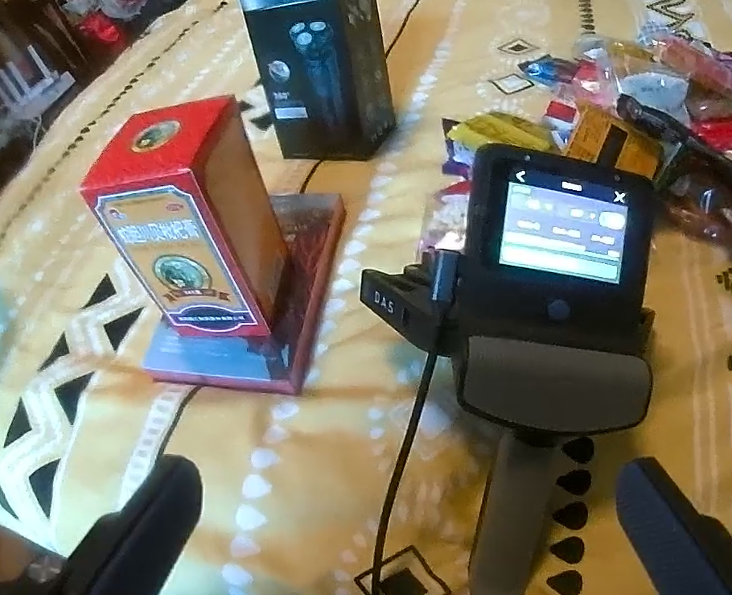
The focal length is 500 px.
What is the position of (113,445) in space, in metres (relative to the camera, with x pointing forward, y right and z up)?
(0.302, -0.179, -0.100)

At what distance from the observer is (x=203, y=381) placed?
326 mm

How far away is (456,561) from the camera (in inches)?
8.91

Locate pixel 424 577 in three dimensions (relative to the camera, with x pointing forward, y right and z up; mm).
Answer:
(226, 29, -145)

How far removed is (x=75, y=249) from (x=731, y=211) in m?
0.625

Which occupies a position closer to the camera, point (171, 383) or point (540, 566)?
point (540, 566)

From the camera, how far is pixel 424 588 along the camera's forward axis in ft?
0.732

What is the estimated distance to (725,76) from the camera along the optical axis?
0.983 ft

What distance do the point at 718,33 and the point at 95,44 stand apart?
206.9 cm

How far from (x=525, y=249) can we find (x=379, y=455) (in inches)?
5.65

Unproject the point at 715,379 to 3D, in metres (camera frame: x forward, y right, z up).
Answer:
(0.240, 0.210, -0.047)

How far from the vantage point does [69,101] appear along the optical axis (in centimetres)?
139.9

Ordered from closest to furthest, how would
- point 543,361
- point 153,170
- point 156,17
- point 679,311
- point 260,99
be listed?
point 543,361 < point 153,170 < point 679,311 < point 260,99 < point 156,17

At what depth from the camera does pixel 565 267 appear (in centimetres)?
19.9

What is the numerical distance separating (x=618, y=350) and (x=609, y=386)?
0.020 m

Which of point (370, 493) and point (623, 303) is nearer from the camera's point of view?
point (623, 303)

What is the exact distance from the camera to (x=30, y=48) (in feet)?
4.283

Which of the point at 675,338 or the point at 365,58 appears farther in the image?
the point at 365,58

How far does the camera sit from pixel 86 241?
0.492m

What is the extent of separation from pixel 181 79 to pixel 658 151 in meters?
0.697

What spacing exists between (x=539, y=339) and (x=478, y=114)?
327 millimetres

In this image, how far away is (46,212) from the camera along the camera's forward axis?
0.568 m

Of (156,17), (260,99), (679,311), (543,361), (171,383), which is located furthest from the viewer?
(156,17)
